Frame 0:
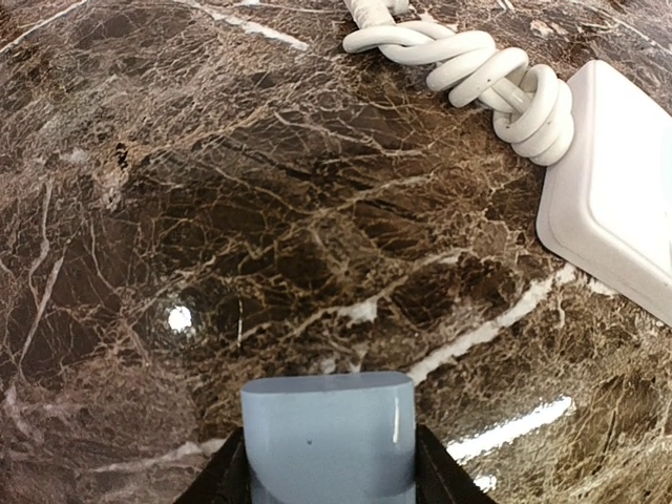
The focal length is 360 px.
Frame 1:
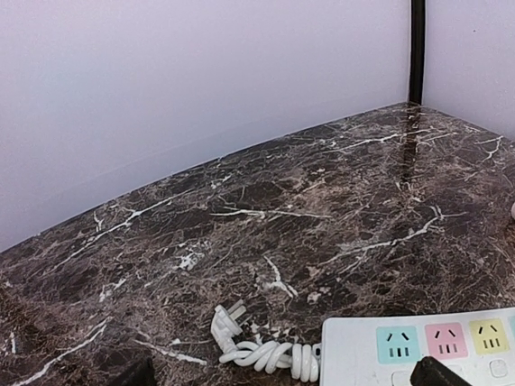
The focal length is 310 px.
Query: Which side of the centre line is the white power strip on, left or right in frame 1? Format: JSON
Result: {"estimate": "right"}
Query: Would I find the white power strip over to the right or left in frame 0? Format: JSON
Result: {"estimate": "right"}
